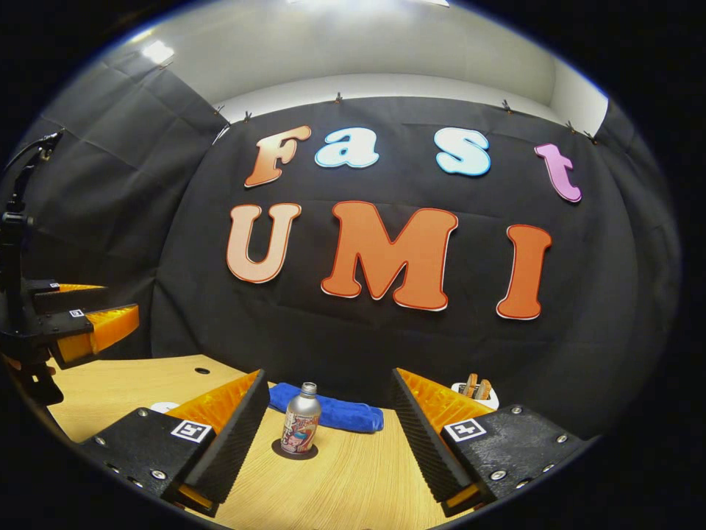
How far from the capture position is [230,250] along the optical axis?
74.5cm

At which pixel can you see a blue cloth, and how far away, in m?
(337,416), 0.501 m

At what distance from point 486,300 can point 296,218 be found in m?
0.629

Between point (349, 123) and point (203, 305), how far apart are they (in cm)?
97.0

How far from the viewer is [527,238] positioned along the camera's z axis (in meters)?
0.538

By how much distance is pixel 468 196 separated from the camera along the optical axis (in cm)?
60.9

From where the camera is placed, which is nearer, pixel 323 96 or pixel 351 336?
pixel 351 336

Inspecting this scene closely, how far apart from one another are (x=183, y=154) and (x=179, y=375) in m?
1.052

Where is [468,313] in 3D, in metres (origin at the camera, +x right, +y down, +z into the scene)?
(0.310, 0.142, 0.562)

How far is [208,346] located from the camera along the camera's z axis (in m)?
0.714

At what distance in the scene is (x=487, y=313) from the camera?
0.549 m

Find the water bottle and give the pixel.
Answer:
[301, 428]

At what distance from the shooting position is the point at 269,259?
709 mm

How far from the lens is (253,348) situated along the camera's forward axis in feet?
2.221

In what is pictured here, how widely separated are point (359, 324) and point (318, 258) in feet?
0.800

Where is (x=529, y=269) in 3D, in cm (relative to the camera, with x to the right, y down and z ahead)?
(50.4, 0.8, 52.5)

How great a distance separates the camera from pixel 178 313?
718 millimetres

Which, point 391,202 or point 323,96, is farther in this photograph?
point 323,96

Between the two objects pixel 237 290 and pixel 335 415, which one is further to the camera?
pixel 237 290
